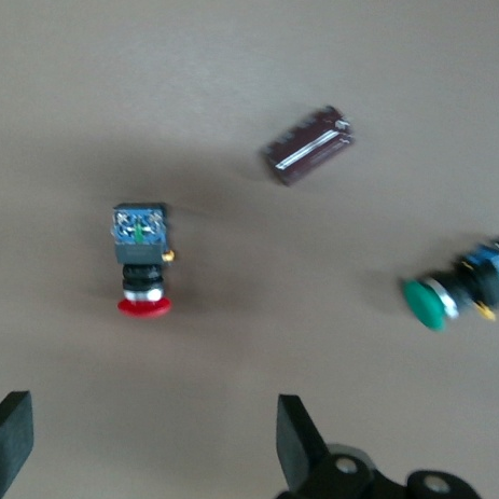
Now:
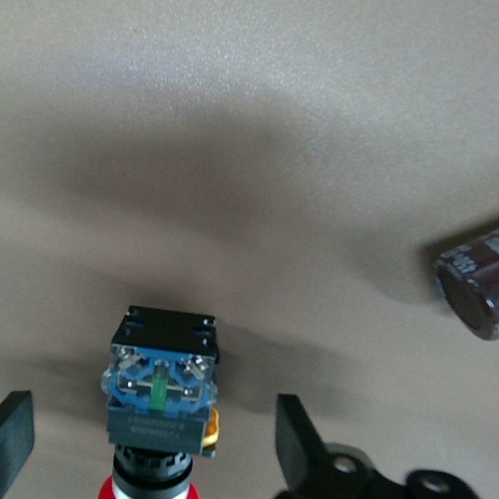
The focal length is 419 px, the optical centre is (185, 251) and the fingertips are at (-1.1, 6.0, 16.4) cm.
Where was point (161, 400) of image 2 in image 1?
[140, 236]
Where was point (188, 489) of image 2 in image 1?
[162, 292]
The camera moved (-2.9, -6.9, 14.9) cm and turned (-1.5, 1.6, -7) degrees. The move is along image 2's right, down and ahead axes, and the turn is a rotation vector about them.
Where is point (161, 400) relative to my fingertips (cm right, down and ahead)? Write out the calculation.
Same point in image 1: (140, 236)
Lens distortion: small
Corrected for the turn = (140, 236) rotated by (1.5, -1.6, 7) degrees = (131, 219)
Shift in y = 219 - 400 = -181 px
Pixels from centre = 219 - 251 = -32 px
Depth = (focal length · move down - pixels from centre · move ahead) / shift = (419 · (-6.9) - (-32) · 14.9) / (-181) = (-2891.1 - (-476.8)) / (-181) = -2414.3 / (-181) = 13.3 cm
Right of the camera = (x - centre x) · depth / focal length = (161 - 185) · 13.3 / 419 = -0.8 cm
Down from the camera = (y - centre y) · depth / focal length = (400 - 251) · 13.3 / 419 = 4.7 cm
From the fingertips = (right, down, depth) - fingertips = (-0.8, 4.7, 13.3) - (-1.1, 6.0, 16.4) = (0.3, -1.3, -3.1) cm
Between the fingers? maybe
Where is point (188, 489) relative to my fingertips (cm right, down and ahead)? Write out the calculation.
Same point in image 1: (162, 292)
Lens distortion: small
Corrected for the turn = (162, 292) rotated by (1.5, -1.6, 7) degrees = (146, 277)
Shift in y = 277 - 489 = -212 px
Pixels from centre = 277 - 251 = 26 px
Depth = (focal length · move down - pixels from centre · move ahead) / shift = (419 · (-6.9) - 26 · 14.9) / (-212) = (-2891.1 - 387.4) / (-212) = -3278.5 / (-212) = 15.5 cm
Right of the camera = (x - centre x) · depth / focal length = (188 - 185) · 15.5 / 419 = 0.1 cm
Down from the camera = (y - centre y) · depth / focal length = (489 - 251) · 15.5 / 419 = 8.8 cm
From the fingertips = (right, down, depth) - fingertips = (0.1, 8.8, 15.5) - (-1.1, 6.0, 16.4) = (1.2, 2.8, -0.9) cm
Between the fingers? no
